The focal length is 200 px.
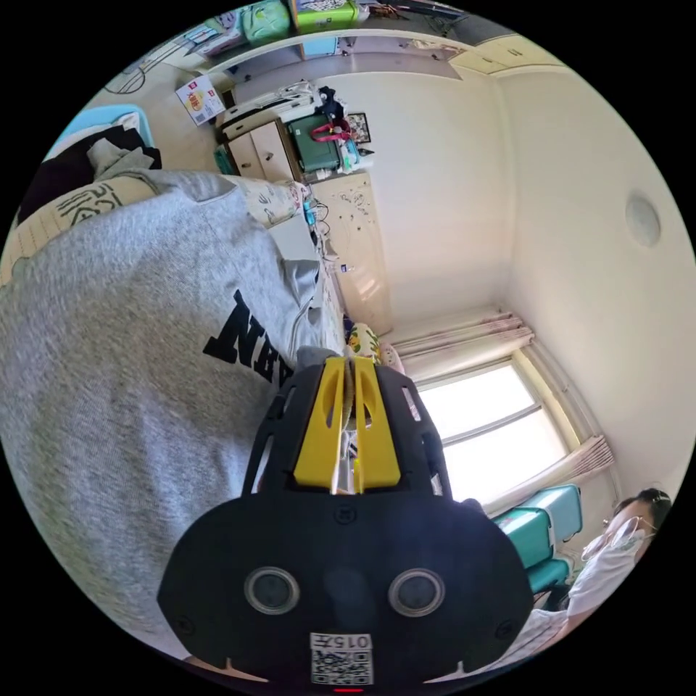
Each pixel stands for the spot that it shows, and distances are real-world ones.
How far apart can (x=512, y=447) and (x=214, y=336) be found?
2.680 meters

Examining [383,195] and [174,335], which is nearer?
[174,335]

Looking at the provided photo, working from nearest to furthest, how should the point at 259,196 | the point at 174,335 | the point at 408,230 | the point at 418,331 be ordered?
the point at 174,335, the point at 259,196, the point at 408,230, the point at 418,331

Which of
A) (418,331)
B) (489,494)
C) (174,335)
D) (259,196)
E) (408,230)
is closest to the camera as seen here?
(174,335)

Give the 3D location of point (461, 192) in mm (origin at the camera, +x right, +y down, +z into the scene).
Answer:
(1262, -1838, 1656)

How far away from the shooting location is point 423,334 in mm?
2750

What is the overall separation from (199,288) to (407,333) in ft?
9.295

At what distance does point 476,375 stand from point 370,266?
2.040m

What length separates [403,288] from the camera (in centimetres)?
260.3

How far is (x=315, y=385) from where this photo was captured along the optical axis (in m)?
0.098

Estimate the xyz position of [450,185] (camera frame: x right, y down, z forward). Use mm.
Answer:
(1109, -1862, 1615)

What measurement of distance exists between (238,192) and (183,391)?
0.445m

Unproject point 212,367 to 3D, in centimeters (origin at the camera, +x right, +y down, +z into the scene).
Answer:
(-15.4, 1.4, 19.7)

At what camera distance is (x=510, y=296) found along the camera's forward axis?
8.459 feet

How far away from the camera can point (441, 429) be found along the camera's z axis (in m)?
2.144

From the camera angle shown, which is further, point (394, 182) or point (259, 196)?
point (394, 182)

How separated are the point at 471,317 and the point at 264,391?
3259mm

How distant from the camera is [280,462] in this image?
0.064m

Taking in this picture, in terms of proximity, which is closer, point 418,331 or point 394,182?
point 394,182

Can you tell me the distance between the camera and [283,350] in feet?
1.364

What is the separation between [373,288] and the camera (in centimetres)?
250.2

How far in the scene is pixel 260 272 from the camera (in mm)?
381

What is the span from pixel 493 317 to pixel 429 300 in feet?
3.573
